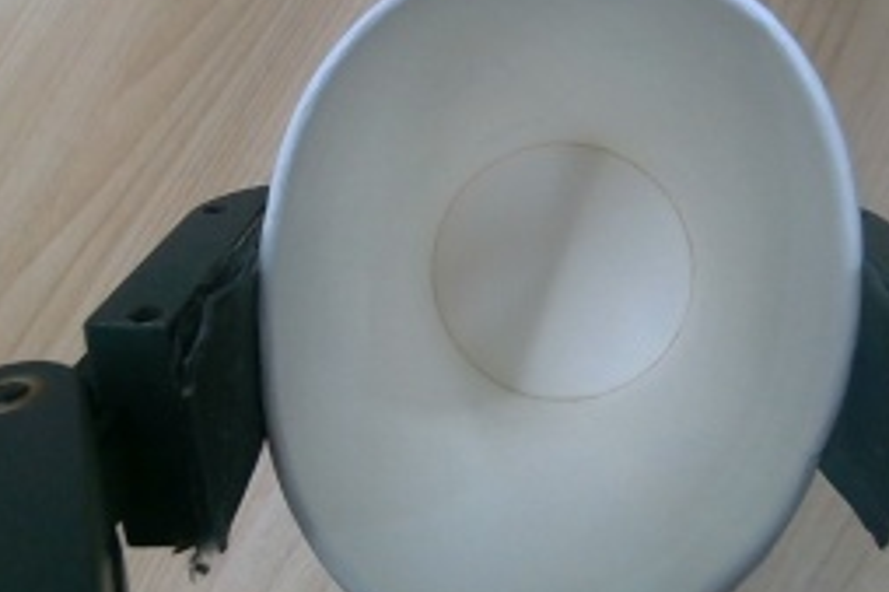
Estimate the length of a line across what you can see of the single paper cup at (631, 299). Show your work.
Real span ≈ 6.4 cm
Opposite edges: (264, 299), (855, 299)
Apparent span = 855 - 264 = 591 px
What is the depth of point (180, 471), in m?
0.07
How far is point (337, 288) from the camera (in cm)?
9.9
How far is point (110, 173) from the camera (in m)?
0.22
